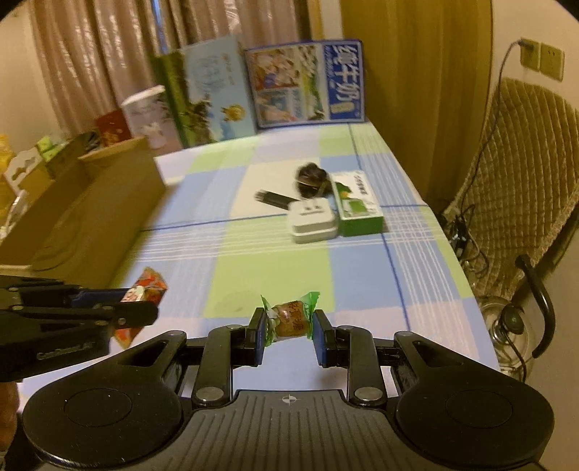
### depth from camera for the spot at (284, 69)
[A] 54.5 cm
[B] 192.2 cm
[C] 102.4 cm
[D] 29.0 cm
A

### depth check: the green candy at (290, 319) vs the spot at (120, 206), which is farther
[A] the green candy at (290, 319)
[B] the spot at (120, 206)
B

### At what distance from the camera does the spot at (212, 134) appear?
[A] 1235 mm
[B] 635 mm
B

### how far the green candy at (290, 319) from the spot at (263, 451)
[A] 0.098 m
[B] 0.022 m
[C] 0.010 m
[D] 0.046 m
A

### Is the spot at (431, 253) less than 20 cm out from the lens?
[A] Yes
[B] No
B

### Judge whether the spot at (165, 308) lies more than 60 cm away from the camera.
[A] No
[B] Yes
A

